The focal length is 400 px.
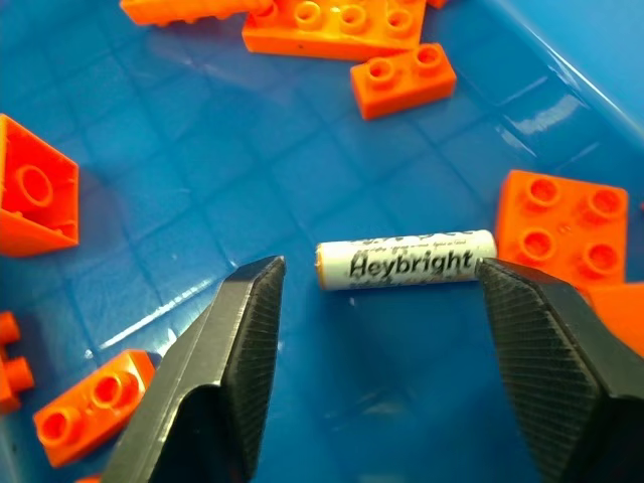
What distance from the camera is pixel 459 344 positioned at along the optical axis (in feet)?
0.36

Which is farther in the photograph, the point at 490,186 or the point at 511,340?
the point at 490,186

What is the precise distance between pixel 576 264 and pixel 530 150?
4.2 centimetres

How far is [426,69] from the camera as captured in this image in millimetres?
127

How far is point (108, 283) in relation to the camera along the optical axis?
129 mm

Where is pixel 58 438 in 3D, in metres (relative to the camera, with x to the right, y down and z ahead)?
(-0.069, 0.053, 0.105)

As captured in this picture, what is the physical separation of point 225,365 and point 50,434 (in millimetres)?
79

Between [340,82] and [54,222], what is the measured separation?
11.0 centimetres

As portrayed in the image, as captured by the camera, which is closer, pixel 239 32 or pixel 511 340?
pixel 511 340

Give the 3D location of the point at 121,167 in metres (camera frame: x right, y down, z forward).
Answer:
(-0.072, -0.027, 0.145)

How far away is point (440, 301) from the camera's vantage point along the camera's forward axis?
0.11 metres

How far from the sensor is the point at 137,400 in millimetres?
106

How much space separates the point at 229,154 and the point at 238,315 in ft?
0.28

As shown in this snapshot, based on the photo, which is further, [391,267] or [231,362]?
[391,267]

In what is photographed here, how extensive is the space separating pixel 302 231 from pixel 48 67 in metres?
0.14

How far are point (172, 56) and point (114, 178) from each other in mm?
57

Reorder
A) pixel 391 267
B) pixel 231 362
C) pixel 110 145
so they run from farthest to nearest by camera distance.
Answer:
pixel 110 145, pixel 391 267, pixel 231 362

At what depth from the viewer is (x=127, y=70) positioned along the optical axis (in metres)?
0.16

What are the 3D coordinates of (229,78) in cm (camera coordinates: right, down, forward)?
(-3.4, -6.2, 15.2)

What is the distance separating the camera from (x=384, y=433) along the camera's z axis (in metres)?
0.10

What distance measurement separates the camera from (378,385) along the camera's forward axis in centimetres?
10.8

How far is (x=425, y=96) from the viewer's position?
0.13m

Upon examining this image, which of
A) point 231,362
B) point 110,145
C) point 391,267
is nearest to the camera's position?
point 231,362
